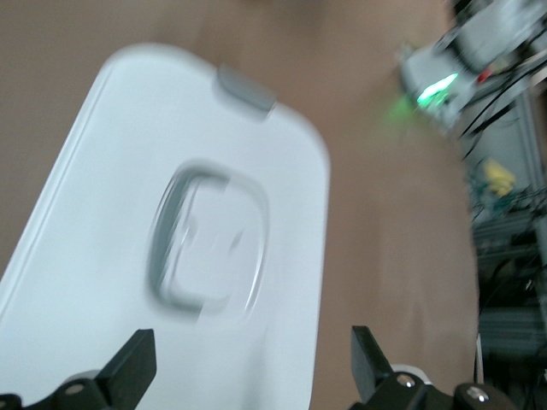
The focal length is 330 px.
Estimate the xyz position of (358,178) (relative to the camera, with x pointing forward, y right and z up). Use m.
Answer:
(0.630, 0.157, 0.057)

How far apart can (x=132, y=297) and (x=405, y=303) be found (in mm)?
525

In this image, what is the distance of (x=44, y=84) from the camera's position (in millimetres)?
374

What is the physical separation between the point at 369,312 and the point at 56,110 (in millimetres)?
532

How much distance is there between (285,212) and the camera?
12.47 inches

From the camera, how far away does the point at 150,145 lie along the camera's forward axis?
263mm

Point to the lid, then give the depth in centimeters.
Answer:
(102, 171), 23.9 centimeters

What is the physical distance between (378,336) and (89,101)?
52.6cm

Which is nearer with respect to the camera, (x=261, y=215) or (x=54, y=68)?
(x=261, y=215)

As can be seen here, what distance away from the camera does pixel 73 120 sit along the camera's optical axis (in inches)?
14.93

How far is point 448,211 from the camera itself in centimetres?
77.7

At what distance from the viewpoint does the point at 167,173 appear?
10.42 inches

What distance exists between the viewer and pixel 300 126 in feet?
1.17

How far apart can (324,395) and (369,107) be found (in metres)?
0.56

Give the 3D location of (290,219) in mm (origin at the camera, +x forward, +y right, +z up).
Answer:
(318, 13, -11)

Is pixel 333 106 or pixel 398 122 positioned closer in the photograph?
pixel 333 106

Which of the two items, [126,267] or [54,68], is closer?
[126,267]

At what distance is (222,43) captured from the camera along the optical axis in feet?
1.75
